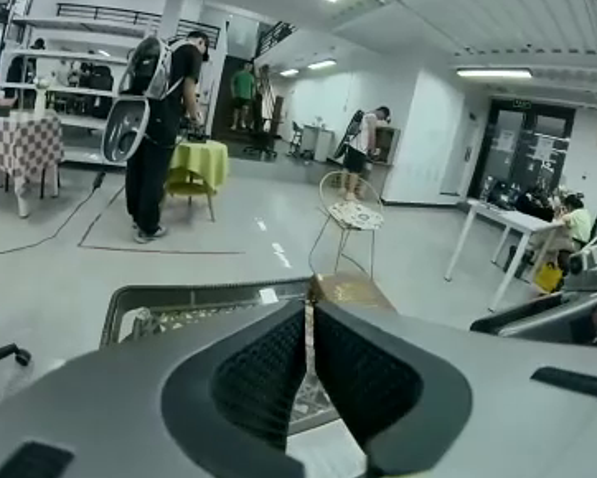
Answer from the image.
Q: Quick one: depth of the surface at x=404, y=307 in metres? Digits only.
A: 1.65
Q: the depth at the surface at x=99, y=206 in metres? Digits only.
A: 1.89
Q: Check whether the distance from the camera to the surface at x=129, y=129 is below 3 metres.
A: yes
Q: Depth of the surface at x=167, y=134 from the viewer in metres? Digits only.
A: 1.39
